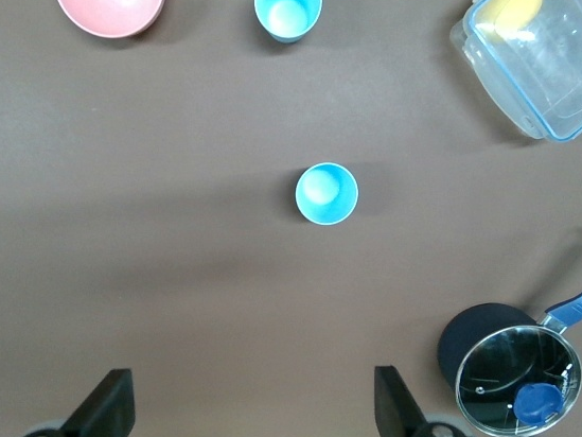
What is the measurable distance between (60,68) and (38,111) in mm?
68

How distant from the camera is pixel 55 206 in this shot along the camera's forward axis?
0.58 meters

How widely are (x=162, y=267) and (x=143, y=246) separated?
42 mm

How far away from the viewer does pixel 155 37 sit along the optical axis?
538 millimetres

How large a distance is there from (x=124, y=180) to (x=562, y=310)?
62.2 centimetres

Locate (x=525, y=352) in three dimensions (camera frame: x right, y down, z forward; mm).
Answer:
(333, 191, 583)

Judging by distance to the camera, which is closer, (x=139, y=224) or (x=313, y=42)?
(x=313, y=42)

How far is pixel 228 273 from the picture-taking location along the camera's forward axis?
0.61m

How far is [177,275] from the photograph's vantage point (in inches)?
23.89

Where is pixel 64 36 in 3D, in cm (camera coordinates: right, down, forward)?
(-30.1, -24.1, 53.6)

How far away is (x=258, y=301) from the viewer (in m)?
0.62

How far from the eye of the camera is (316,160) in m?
0.58

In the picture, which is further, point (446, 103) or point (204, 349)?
point (204, 349)

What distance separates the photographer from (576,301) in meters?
0.54

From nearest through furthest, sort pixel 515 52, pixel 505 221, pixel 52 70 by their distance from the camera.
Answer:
pixel 515 52 → pixel 52 70 → pixel 505 221

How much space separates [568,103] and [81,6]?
0.62 metres

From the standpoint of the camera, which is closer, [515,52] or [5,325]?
[515,52]

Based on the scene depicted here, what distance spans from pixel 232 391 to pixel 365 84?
505mm

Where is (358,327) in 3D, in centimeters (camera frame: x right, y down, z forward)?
(10.4, 16.6, 62.7)

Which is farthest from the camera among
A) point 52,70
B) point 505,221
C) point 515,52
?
point 505,221

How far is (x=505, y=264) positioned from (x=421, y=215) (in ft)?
0.49

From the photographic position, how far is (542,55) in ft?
1.66

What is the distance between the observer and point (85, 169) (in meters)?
0.57
